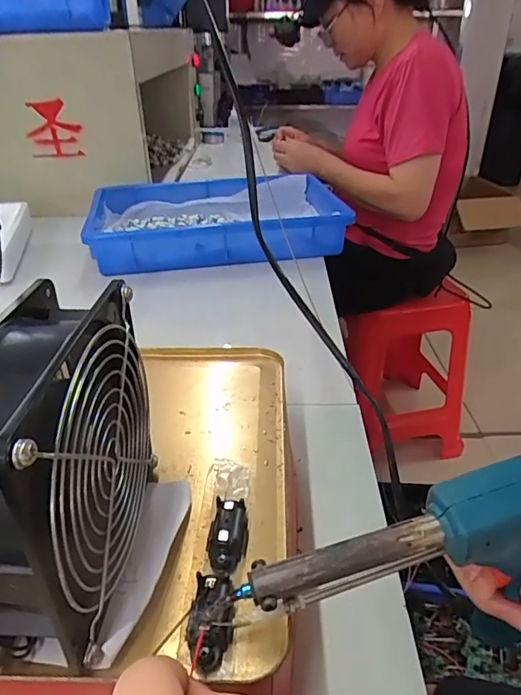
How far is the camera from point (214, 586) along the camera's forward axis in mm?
212

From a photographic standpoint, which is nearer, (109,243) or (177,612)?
(177,612)

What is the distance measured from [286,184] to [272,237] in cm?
20.8

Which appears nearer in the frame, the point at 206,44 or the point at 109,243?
the point at 109,243

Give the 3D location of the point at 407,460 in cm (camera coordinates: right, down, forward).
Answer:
(42.2, 32.3, 141.8)

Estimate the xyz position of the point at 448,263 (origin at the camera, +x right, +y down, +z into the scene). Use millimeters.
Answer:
(446, -200, 1173)

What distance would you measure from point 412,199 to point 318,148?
0.23m

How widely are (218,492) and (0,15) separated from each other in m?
0.76

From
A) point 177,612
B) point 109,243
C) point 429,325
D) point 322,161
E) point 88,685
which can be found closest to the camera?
point 88,685

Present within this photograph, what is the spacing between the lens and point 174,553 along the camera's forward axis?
24.2 centimetres

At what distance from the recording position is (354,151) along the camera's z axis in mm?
1032

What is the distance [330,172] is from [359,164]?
0.07 m

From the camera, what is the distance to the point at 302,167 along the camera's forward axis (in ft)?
3.52

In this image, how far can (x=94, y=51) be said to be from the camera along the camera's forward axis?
705 millimetres

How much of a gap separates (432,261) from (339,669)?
1.03 metres

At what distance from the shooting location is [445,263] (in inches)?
46.06

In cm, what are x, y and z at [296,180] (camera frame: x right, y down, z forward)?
(6.2, -28.7, 84.8)

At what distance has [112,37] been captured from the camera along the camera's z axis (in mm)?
691

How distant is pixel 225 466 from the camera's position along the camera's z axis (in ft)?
0.94

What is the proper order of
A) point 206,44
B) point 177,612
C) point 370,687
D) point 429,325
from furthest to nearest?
point 206,44 → point 429,325 → point 370,687 → point 177,612

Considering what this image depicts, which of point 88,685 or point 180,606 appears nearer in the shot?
point 88,685

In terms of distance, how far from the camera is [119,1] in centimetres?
138.7

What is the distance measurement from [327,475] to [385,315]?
2.699 ft
